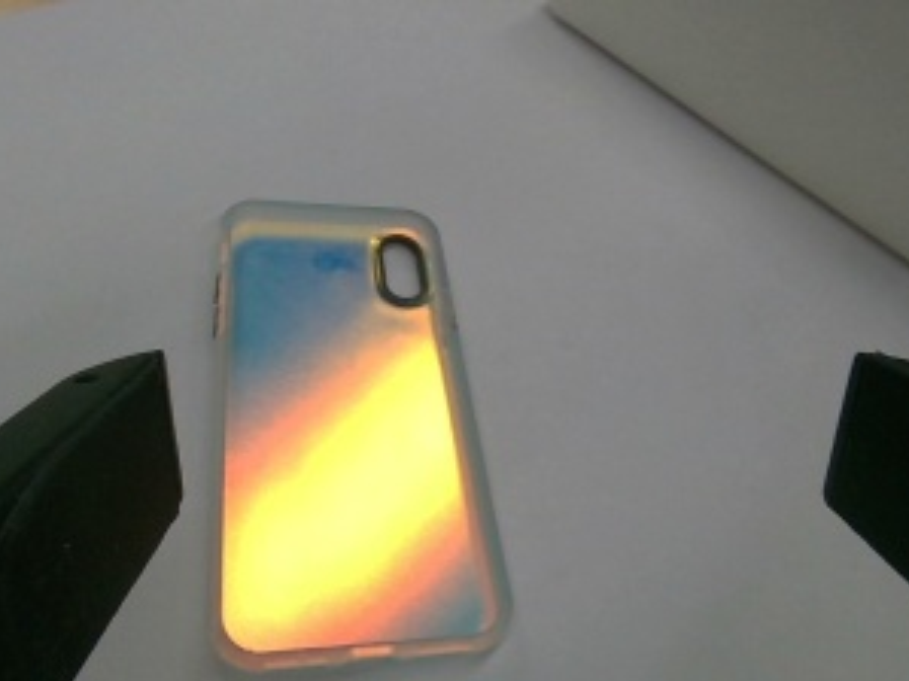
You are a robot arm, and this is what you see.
Operator: Could a parallel gripper set to 3 cm close around the phone case? Return a boolean.
Robot: false
Operator: Looking at this photo, what's the depth of the phone case in cm?
Robot: 17.2
